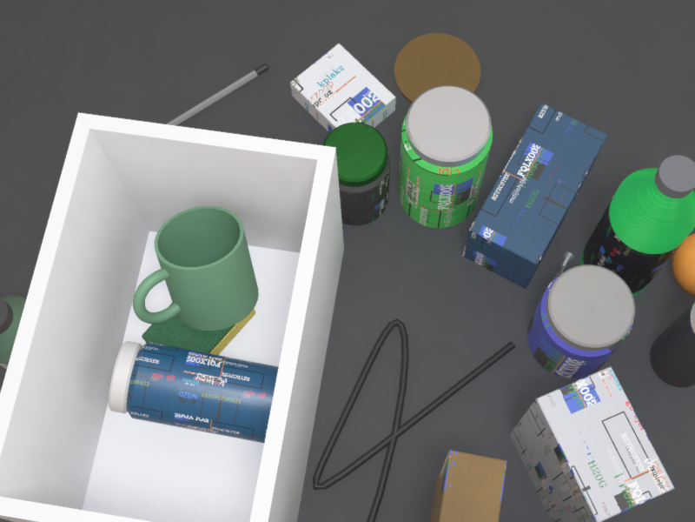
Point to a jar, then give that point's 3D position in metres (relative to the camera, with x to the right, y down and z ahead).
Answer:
(193, 390), at (-0.127, 0.106, 0.826)

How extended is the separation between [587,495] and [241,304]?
0.326 metres

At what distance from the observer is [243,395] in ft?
2.720

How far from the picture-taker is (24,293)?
95.6cm

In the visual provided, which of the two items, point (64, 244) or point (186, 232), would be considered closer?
point (64, 244)

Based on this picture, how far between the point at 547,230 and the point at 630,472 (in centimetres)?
24.0

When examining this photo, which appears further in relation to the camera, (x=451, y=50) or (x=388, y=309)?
(x=451, y=50)

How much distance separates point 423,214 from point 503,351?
5.74 inches

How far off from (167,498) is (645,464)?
411 millimetres

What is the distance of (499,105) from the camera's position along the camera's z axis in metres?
1.010

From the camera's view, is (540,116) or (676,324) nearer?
(676,324)

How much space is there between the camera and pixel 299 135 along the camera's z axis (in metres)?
1.004

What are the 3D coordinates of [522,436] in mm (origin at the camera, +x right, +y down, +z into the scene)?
(148, 148, 850)

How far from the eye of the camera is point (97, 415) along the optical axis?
890 millimetres

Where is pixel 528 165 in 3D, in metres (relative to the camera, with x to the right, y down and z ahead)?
(0.164, -0.086, 0.909)

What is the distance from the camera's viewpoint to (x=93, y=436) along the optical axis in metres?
0.887

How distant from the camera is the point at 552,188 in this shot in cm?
90.1

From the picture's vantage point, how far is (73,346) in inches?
31.53
